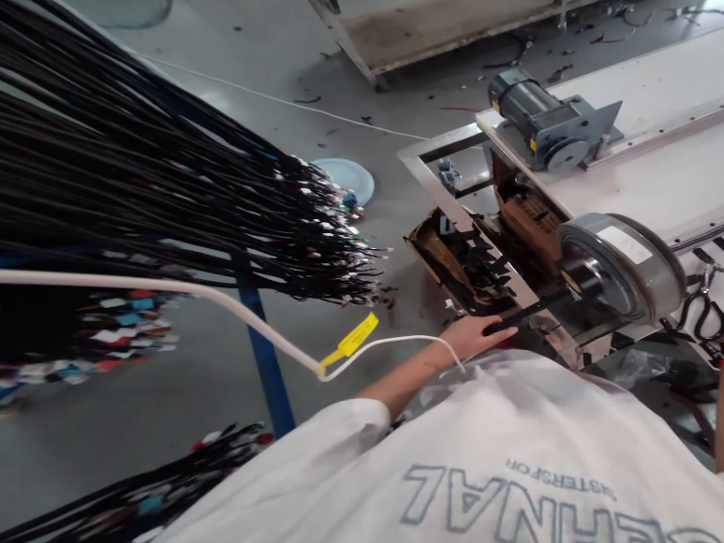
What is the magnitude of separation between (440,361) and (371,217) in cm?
148.5

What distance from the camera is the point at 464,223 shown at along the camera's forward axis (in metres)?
0.57

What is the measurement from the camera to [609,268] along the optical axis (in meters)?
0.27

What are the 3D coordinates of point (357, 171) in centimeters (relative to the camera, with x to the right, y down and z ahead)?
(-2.0, -71.1, 183.8)

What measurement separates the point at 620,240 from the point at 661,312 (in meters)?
0.13

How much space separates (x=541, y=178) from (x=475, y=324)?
1.284 feet

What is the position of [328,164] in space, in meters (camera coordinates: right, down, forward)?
(-0.168, -0.797, 1.994)

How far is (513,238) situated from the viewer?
3.095 ft

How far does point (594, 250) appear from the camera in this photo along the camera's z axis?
0.29 meters

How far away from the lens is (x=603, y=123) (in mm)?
401

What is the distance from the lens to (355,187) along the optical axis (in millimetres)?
1826

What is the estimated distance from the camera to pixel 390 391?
0.41 meters

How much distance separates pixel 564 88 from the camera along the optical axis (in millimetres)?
537

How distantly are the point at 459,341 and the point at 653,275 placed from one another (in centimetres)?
29.0

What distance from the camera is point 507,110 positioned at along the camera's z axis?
495 millimetres

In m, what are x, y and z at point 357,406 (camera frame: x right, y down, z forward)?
(-0.004, 0.196, 0.377)

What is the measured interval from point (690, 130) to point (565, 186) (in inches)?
12.08

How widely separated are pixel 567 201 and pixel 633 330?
1.122 feet
